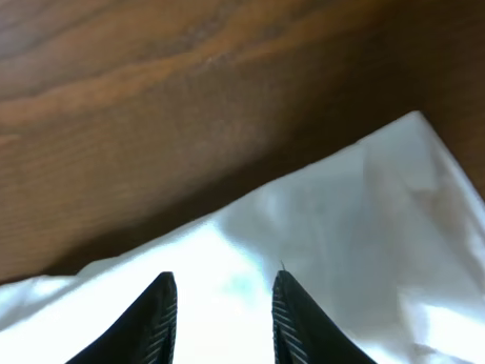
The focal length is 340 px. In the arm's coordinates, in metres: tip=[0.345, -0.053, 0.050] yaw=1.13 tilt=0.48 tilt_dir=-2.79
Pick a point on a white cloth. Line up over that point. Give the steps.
White cloth: at (374, 223)
Spot straight below the gripper: (275, 236)
Gap right in the image ≈ 0.041 m
Gap up in the image ≈ 0.011 m
Image right, in the arm's axes = (cos(yaw), sin(yaw)) = (cos(1.13), sin(1.13)) = (0.427, 0.904)
Image up, in the arm's axes = (-sin(yaw), cos(yaw)) = (-0.904, 0.427)
Move = gap right × image right + gap up × image up = 0.041 × (0.427, 0.904) + 0.011 × (-0.904, 0.427) = (0.008, 0.042) m
Goal = tip + move = (0.345, -0.053) + (0.008, 0.042) = (0.353, -0.011) m
Length of the move = √(0.008² + 0.042²) = 0.043 m
Lined up before moving (within 0.02 m)? 0.043 ≥ 0.02, so no
